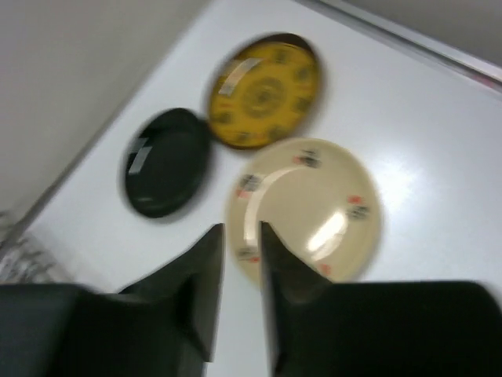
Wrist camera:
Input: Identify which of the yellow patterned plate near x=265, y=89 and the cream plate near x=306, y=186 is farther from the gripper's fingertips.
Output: The yellow patterned plate.
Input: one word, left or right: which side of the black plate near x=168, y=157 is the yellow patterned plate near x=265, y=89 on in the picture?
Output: Right.
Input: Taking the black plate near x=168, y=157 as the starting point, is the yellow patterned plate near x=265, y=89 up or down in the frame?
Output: Up.
